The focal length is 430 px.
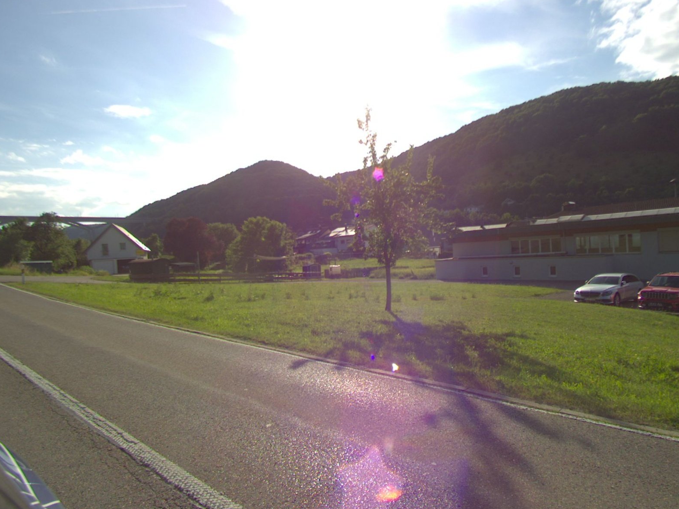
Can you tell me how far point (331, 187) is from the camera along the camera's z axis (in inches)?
577

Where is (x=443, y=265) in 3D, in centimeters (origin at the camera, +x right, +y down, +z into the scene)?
(1052, 102, 4302)

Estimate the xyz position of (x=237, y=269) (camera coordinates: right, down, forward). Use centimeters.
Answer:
(-1556, 221, 6674)

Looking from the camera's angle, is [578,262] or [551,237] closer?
[578,262]

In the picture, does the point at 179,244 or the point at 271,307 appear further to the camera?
the point at 179,244

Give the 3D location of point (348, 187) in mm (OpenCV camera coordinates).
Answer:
(333, -2327, 15336)

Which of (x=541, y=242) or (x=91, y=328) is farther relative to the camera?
(x=541, y=242)

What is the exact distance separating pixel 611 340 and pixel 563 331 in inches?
56.1

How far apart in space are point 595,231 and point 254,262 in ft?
147

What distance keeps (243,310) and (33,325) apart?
5.97 m

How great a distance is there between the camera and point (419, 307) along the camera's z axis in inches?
692

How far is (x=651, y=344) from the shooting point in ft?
29.6

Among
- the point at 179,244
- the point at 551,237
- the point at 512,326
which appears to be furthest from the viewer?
the point at 179,244

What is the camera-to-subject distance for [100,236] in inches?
3004

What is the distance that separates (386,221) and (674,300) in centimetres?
1283

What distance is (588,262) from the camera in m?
33.0

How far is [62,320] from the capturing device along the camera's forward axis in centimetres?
1076

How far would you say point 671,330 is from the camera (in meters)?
13.1

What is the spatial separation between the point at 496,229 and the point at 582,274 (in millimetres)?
8955

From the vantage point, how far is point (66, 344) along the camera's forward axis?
25.2 ft

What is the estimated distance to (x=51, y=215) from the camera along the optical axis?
6170 centimetres

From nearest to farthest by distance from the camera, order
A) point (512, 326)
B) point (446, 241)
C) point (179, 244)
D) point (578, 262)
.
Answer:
point (512, 326), point (578, 262), point (446, 241), point (179, 244)

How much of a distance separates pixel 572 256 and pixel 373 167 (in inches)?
1085
